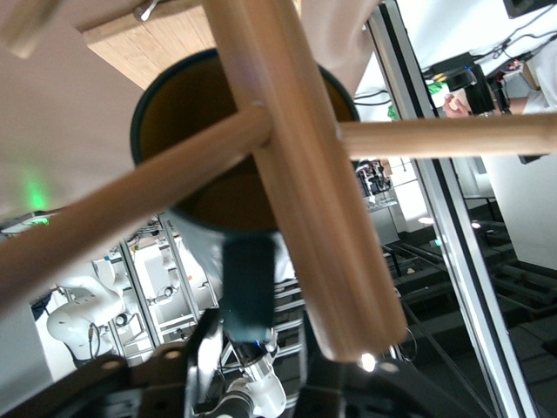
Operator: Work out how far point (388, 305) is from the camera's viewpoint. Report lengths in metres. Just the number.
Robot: 0.083
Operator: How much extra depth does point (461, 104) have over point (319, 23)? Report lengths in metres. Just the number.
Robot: 0.888
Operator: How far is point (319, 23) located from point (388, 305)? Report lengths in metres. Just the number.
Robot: 0.495
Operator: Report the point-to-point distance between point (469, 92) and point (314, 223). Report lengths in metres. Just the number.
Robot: 1.288
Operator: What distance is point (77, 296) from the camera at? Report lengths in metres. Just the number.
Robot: 1.087
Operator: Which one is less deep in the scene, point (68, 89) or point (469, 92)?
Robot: point (68, 89)
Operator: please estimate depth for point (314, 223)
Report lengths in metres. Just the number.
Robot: 0.083
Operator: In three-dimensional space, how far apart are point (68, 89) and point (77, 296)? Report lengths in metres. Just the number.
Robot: 0.869
